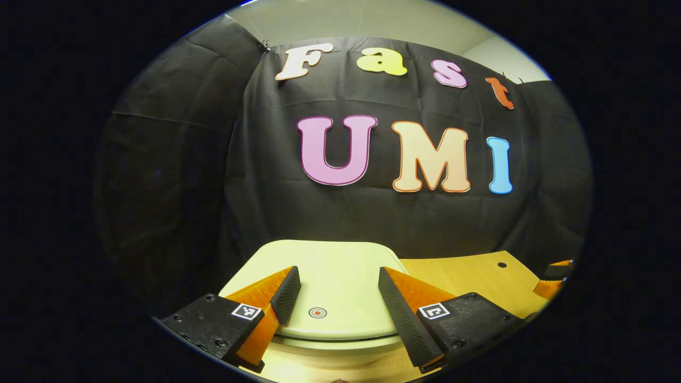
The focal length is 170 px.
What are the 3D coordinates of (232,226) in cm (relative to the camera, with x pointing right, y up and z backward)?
(-53.4, -18.0, -71.3)

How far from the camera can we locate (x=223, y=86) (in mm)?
430

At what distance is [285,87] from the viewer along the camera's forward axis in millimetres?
583

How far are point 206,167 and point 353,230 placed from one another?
655mm

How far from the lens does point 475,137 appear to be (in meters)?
0.508

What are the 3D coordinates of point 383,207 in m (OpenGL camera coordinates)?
(0.166, -0.057, -0.626)

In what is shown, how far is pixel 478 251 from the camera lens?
1.912 ft

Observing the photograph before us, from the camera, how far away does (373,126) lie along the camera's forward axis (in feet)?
1.852

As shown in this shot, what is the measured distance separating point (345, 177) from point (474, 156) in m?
0.553

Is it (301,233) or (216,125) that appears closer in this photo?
(216,125)

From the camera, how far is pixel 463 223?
585 millimetres

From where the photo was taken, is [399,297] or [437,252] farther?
[437,252]

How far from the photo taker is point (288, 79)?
1.886 ft

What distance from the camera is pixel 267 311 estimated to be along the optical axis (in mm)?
71

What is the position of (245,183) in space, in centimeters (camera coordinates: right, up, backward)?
(-42.9, 5.8, -68.8)

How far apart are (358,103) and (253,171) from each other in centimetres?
54.4

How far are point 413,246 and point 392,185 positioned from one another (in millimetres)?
319

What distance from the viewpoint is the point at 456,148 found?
1.748 feet

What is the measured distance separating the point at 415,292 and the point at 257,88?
3.114 feet

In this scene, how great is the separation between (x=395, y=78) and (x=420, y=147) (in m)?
0.360

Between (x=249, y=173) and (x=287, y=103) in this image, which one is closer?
(x=287, y=103)
